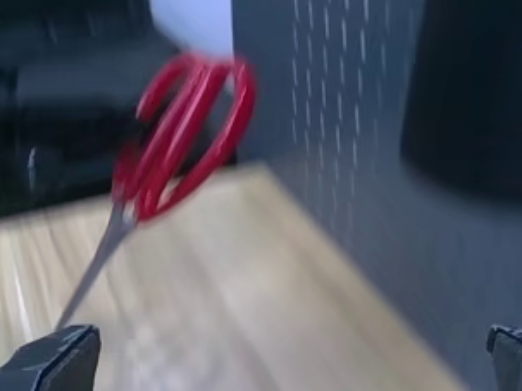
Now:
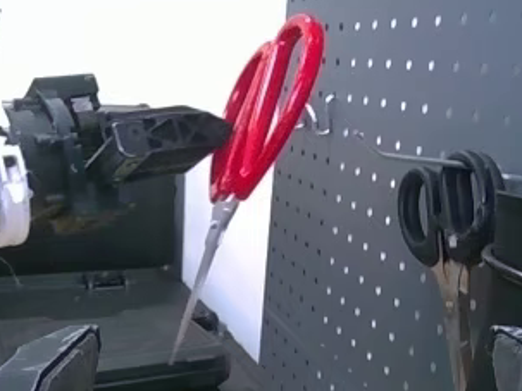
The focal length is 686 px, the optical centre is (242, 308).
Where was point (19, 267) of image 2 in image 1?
out of view
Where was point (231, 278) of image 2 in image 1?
[203, 6]
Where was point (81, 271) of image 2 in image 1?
[41, 21]
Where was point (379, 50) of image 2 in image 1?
out of view
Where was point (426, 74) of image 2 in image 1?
out of view
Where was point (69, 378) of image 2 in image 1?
on the gripper
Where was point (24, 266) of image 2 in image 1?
out of view
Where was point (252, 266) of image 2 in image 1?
out of view
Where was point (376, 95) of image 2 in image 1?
out of view
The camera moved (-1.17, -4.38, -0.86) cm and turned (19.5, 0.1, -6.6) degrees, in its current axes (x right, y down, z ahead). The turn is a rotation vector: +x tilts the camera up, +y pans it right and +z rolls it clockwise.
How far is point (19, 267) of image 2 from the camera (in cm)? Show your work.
Match in image 1: out of view, so can't triangulate
Depth by eye ≈ 135.5 cm
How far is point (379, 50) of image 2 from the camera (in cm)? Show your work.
Match in image 1: out of view, so can't triangulate
Depth by eye ≈ 44.7 cm
